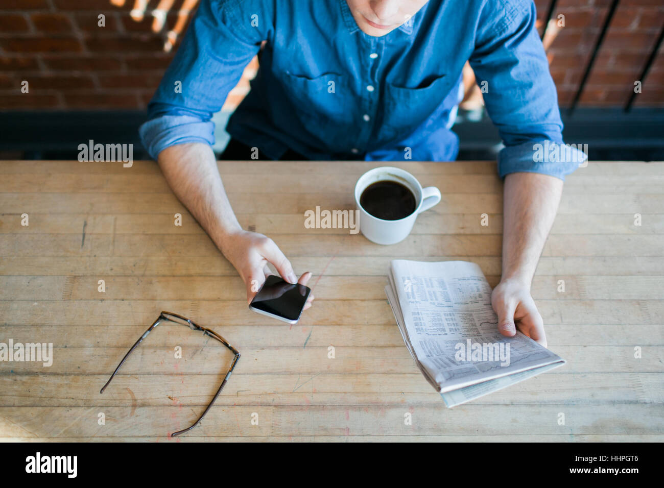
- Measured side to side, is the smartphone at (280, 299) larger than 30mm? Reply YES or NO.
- YES.
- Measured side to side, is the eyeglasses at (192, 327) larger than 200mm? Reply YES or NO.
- NO.
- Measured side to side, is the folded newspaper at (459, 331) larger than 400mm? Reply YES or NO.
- NO.
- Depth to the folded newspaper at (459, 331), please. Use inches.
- 28.6in.
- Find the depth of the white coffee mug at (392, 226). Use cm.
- 77.3cm.
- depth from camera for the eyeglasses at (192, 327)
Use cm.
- 73.7cm.
